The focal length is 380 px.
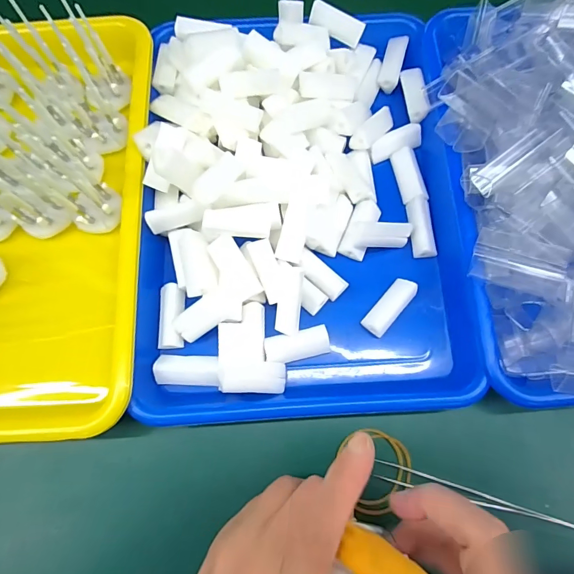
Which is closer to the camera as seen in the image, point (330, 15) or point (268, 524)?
point (268, 524)

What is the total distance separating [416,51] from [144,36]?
23.0 cm

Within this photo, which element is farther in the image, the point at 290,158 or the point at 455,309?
the point at 290,158

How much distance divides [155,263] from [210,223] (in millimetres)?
57

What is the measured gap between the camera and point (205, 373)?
0.27m

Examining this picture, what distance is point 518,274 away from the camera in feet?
0.86

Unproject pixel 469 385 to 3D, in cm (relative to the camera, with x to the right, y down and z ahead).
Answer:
(12.1, 6.5, 24.5)

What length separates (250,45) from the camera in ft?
1.02

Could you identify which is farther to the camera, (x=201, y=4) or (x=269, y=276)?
(x=201, y=4)

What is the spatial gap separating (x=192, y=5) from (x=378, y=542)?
1.57 m

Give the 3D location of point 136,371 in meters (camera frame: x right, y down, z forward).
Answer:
(-0.098, 0.055, 0.255)

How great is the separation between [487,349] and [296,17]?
1.004 feet

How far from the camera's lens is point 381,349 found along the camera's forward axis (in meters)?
0.28

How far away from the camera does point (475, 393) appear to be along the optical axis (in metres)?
0.24

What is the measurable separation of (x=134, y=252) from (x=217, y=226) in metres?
0.06

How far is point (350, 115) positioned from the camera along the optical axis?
303mm

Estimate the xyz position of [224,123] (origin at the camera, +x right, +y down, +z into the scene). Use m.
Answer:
(-0.047, -0.125, 0.304)

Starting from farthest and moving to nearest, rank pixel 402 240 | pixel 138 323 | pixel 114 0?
pixel 114 0 → pixel 402 240 → pixel 138 323

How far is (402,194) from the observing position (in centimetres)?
31.1

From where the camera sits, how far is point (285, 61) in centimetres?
31.6

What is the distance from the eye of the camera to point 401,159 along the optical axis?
31.5 centimetres

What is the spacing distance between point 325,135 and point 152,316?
0.650 feet

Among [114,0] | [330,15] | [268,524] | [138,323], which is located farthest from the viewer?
[114,0]
